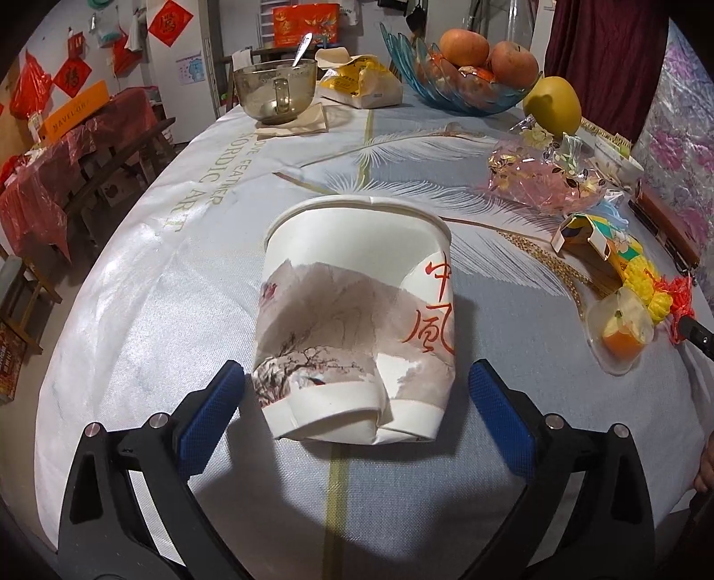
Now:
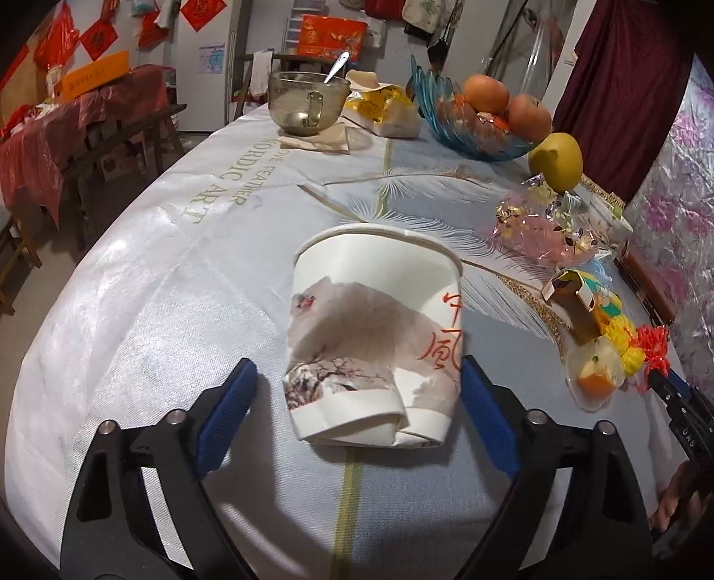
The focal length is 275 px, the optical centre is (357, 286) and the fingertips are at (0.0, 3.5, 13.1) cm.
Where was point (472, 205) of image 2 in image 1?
[464, 160]
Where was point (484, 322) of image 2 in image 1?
[487, 286]
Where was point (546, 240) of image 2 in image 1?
[548, 186]
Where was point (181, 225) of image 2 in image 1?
[164, 236]
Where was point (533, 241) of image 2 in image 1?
[534, 189]
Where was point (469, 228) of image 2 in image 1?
[462, 185]
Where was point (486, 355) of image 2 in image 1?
[492, 324]
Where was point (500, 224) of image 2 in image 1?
[494, 175]
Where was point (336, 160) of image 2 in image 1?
[314, 140]
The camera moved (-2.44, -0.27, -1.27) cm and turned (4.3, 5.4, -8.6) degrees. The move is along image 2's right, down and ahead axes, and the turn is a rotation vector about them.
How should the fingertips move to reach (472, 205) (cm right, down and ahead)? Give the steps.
Match in image 1: (464, 160)
Lens distortion: too large to triangulate
Depth ≈ 27.2 cm
Right of the camera ≈ 12.5 cm
Down from the camera ≈ -8.9 cm
Offset = (right, down, depth) − fingertips = (12.5, -8.9, 27.2) − (0.0, 3.5, 13.1) = (12.5, -12.4, 14.1) cm
If I closed now, would that point be between the fingertips? no
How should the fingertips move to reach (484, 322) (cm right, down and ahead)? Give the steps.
Match in image 1: (487, 286)
Lens distortion: too large to triangulate
Depth ≈ 16.7 cm
Right of the camera ≈ 8.4 cm
Down from the camera ≈ 2.4 cm
Offset = (right, down, depth) − fingertips = (8.4, 2.4, 16.7) − (0.0, 3.5, 13.1) = (8.4, -1.1, 3.6) cm
If I closed now, would that point be between the fingertips? no
